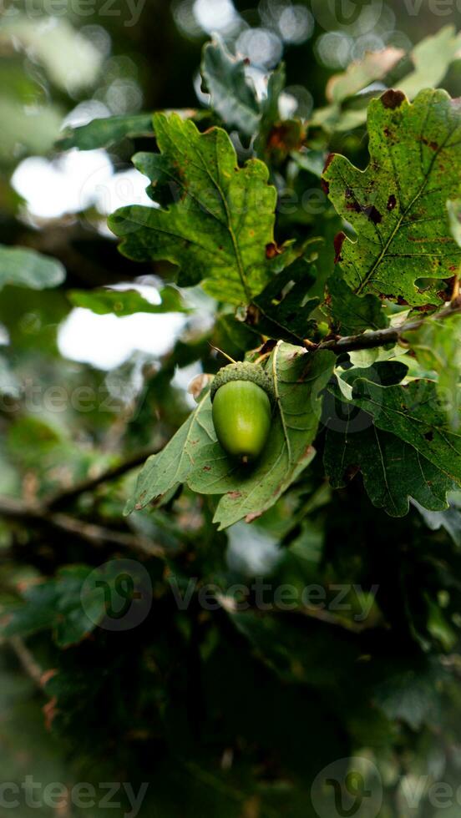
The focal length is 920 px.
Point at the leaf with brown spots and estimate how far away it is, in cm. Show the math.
Position in the image: (203, 212)
Edges: (156, 115), (246, 302)
Size in the image = √((246 - 156)² + (302 - 115)²) = 208 px
Real size ≈ 5.8 cm
Depth = focal length · real size / size in the image = 920 · 5.8 / 208 = 25.7 cm
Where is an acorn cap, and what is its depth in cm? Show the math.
Position in the image: (244, 376)
Edges: (215, 376), (271, 380)
Size in the image = √((271 - 215)² + (380 - 376)²) = 56 px
Real size ≈ 1.4 cm
Depth = focal length · real size / size in the image = 920 · 1.4 / 56 = 23.0 cm
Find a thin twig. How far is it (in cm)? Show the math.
Position in the image: (98, 480)
Edges: (46, 506), (162, 446)
Size in the image = √((162 - 46)² + (506 - 446)²) = 131 px
Real size ≈ 6.0 cm
Depth = focal length · real size / size in the image = 920 · 6.0 / 131 = 42.1 cm
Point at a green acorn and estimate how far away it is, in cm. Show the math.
Position in the image: (242, 409)
Edges: (241, 362), (244, 462)
Size in the image = √((244 - 241)² + (462 - 362)²) = 100 px
Real size ≈ 2.4 cm
Depth = focal length · real size / size in the image = 920 · 2.4 / 100 = 22.1 cm
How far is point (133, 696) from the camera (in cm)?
35.3
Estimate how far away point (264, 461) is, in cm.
22.8
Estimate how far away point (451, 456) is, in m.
0.230
